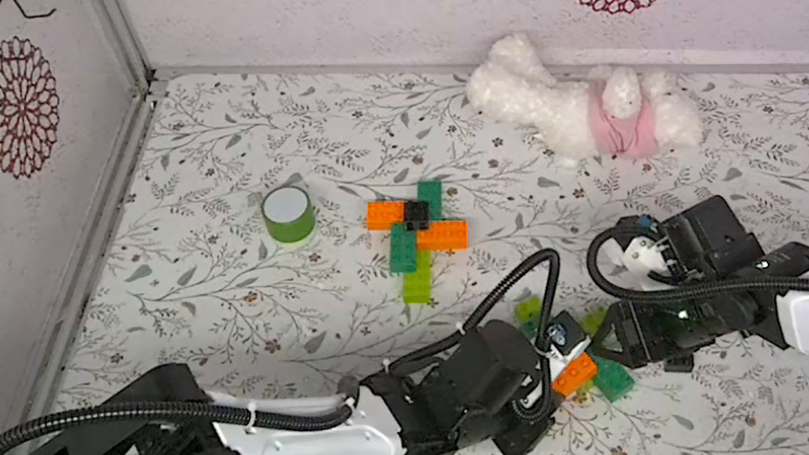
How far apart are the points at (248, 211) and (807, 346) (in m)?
0.73
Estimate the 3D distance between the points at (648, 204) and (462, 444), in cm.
48.5
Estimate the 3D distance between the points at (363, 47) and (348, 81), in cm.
6.5
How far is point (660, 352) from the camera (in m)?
0.78
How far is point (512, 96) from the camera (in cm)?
106.3
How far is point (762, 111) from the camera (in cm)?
119.4
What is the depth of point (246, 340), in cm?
95.9
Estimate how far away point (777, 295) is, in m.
0.63
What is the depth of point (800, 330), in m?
0.61
